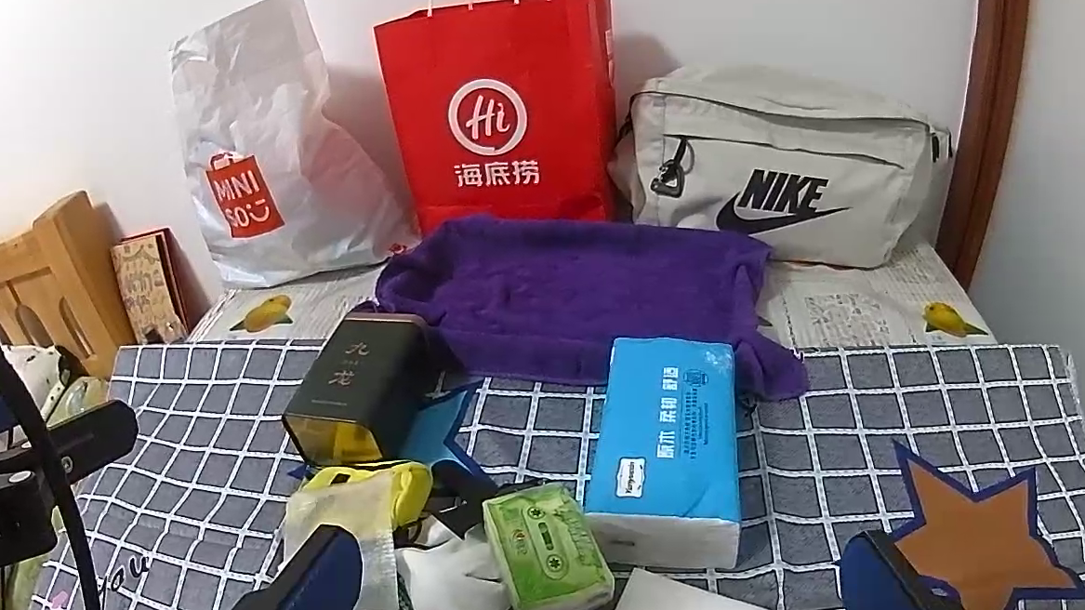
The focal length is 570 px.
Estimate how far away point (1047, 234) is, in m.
0.54
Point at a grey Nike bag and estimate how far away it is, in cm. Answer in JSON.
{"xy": [824, 170], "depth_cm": 53.7}
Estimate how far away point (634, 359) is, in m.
0.40
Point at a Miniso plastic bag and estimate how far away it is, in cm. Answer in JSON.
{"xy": [287, 195], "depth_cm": 51.5}
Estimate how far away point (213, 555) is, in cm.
33.4
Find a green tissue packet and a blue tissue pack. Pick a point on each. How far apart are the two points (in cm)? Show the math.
Green tissue packet: at (555, 573), depth ≈ 28.2 cm
Blue tissue pack: at (664, 476), depth ≈ 32.0 cm
Gap in the image plane ≈ 7.4 cm
Depth gap = 32.0 − 28.2 = 3.8 cm
Total distance = √(gap in the image plane² + depth gap²) = √(7.4² + 3.8²) = 8.3 cm
